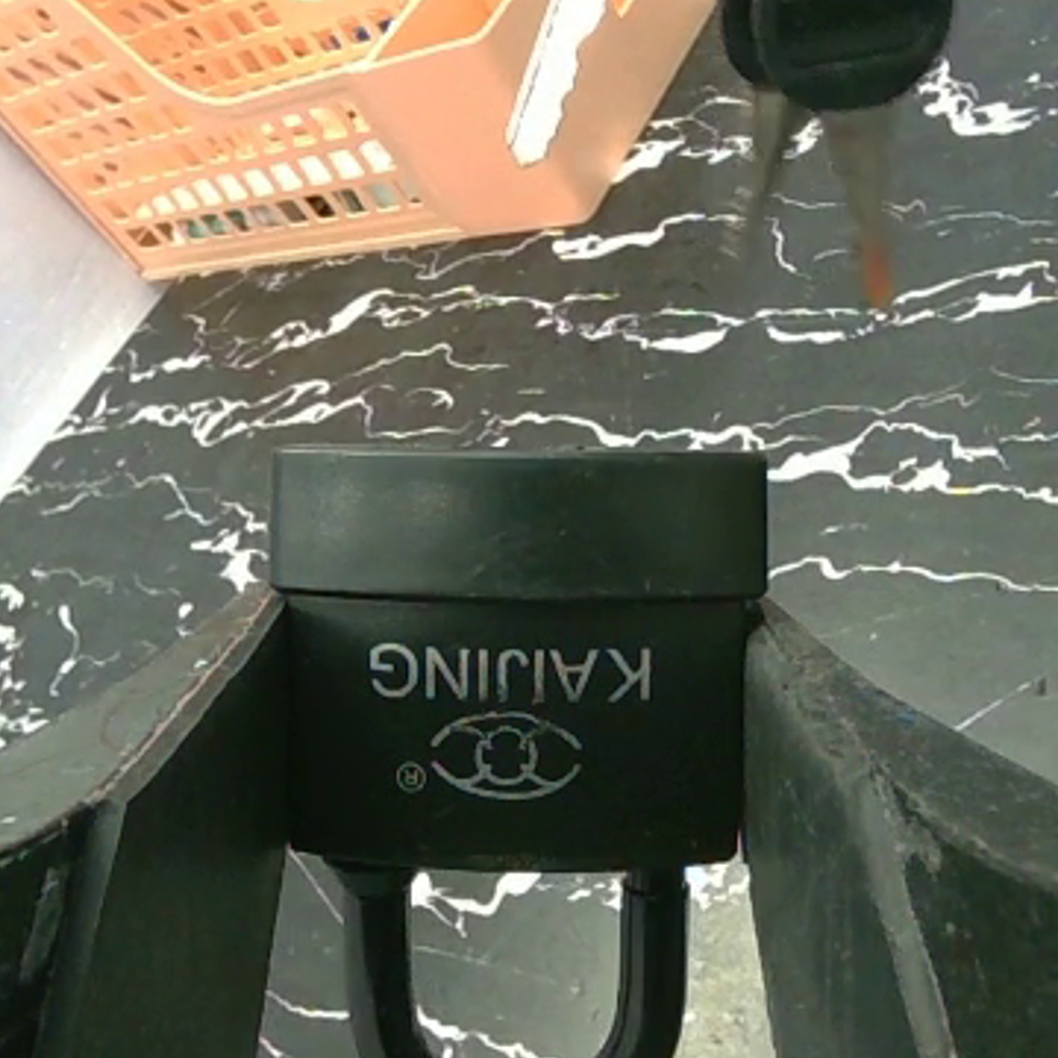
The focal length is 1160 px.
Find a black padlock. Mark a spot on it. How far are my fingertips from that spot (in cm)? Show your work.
Where the fingertips would meet: pixel (516, 628), depth ≈ 14.9 cm
Black padlock: pixel (524, 621), depth ≈ 12.4 cm
Forward = object depth - fingertip depth = 12.4 - 14.9 = -2.5 cm
Right of the fingertips ≈ 0.1 cm
Down from the fingertips ≈ -0.4 cm
Distance = √(forward² + right² + down²) = √((-2.5)² + 0.1² + (-0.4)²) = 2.5 cm
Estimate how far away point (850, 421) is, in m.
0.33
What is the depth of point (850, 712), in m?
0.10
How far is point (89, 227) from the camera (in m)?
0.64
